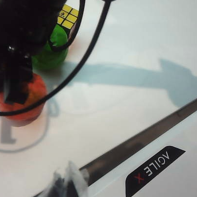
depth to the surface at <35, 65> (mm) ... 368
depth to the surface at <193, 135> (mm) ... 442
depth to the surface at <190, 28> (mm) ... 618
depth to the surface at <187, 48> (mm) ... 566
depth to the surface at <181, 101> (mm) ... 470
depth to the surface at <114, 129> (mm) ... 386
